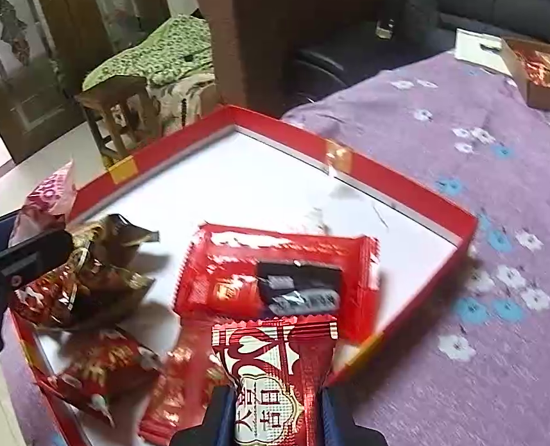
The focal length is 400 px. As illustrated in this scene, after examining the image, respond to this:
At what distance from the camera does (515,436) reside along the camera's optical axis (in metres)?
0.152

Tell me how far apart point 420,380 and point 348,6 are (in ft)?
5.347

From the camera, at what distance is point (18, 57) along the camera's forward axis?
7.306ft

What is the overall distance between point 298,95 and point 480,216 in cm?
126.8

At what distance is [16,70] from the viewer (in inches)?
88.85

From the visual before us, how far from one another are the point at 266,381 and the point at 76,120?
10.483 feet

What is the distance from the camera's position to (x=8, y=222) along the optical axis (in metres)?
0.176

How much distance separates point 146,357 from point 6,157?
329.4 cm

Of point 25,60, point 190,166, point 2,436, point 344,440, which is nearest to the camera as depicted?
point 344,440

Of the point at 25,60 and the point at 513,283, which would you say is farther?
the point at 25,60

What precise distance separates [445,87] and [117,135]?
157.7 centimetres

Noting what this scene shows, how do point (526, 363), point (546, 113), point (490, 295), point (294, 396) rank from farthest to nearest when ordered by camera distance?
point (546, 113), point (490, 295), point (526, 363), point (294, 396)

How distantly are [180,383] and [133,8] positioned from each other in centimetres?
334.0

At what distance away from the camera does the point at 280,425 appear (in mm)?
98

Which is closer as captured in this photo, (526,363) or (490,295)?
(526,363)

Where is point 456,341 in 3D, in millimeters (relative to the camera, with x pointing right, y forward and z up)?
(105, 202, -64)

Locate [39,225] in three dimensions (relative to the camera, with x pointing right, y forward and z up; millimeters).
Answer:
(-111, 164, 3)

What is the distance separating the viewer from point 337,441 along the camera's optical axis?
8.3cm

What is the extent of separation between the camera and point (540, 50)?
503mm

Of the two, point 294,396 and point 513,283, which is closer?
point 294,396

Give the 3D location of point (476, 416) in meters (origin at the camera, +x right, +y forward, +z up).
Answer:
(0.105, 0.166, -0.095)

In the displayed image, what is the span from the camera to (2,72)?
218.4 centimetres

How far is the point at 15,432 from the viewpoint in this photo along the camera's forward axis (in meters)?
0.974
